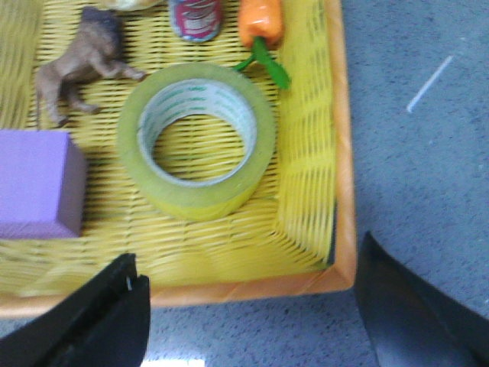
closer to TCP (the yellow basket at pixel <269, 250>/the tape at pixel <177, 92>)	The yellow basket
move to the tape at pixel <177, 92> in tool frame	5.3 centimetres left; 2.9 centimetres up; 19.0 centimetres forward
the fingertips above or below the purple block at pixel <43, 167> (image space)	Below
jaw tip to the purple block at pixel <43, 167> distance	17.9 centimetres
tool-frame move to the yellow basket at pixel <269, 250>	1.6 centimetres right; 7.6 centimetres down; 13.8 centimetres forward
